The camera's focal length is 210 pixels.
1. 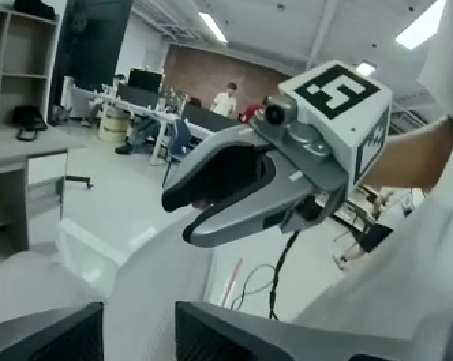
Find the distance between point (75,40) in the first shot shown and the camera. 110.5 cm
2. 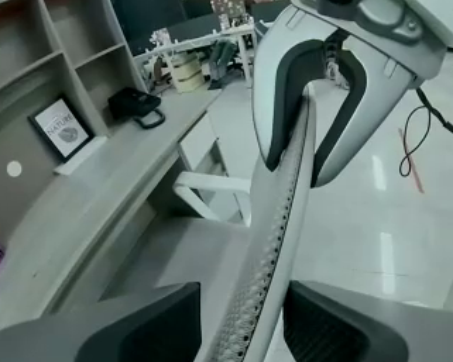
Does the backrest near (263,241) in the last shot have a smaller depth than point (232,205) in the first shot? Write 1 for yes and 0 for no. 1
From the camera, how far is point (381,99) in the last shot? 10.3 cm
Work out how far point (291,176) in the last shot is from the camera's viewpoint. 11.9 cm
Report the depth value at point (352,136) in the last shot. 11.4 cm
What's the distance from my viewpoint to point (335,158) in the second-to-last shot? 17.3 cm
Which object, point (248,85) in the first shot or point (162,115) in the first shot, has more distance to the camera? point (248,85) in the first shot
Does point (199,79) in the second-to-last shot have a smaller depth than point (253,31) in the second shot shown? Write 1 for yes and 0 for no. 0
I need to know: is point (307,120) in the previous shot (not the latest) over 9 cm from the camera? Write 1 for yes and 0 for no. 1
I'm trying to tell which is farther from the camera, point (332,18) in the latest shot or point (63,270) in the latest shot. point (63,270) in the latest shot
